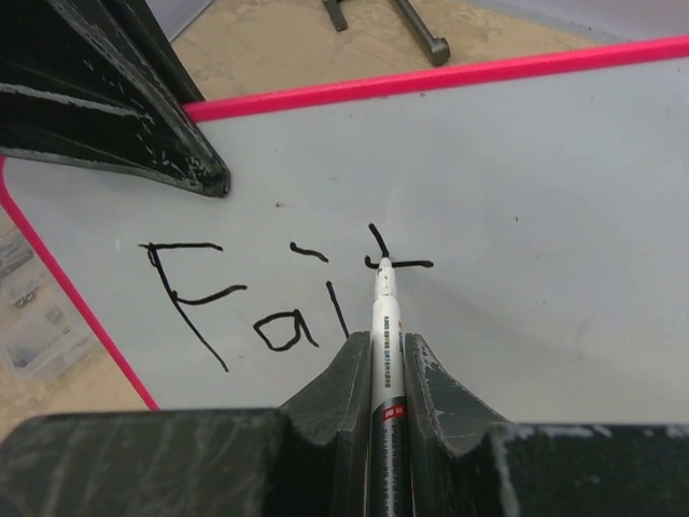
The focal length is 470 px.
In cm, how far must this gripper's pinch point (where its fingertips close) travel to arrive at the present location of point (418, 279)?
5.1

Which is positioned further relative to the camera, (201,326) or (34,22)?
(201,326)

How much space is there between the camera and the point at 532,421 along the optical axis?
23.4cm

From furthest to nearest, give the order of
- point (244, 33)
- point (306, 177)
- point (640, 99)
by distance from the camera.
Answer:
point (244, 33)
point (306, 177)
point (640, 99)

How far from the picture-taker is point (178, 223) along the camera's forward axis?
194 mm

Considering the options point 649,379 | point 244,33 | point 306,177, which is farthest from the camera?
point 244,33

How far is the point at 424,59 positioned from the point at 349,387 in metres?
0.51

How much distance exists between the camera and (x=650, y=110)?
5.52 inches

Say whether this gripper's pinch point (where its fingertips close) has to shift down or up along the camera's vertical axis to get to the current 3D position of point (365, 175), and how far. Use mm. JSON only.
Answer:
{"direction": "up", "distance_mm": 58}

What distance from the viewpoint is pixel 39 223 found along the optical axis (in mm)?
203

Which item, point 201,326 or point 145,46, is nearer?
point 145,46

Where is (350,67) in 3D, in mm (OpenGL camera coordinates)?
(8, 224, -553)

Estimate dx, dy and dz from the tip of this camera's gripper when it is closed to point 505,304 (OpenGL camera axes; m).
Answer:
(0.054, 0.009, -0.046)

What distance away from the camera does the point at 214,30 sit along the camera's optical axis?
0.64m

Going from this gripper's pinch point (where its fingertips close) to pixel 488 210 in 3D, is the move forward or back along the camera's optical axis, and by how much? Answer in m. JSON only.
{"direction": "forward", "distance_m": 0.022}

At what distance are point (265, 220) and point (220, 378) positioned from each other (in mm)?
105

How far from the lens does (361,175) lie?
16.8 cm

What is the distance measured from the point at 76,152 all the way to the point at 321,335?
0.12m

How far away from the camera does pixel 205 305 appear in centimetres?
21.9

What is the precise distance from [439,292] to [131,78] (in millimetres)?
133

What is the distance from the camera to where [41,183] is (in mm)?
191

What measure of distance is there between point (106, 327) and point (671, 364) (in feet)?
0.88

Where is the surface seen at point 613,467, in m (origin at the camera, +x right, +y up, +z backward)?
(0.018, -0.014, -0.029)

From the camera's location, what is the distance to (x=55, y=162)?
0.17 m

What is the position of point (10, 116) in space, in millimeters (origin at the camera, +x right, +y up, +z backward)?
(-104, 44, -159)

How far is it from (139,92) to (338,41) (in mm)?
475

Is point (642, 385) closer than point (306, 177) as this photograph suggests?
No
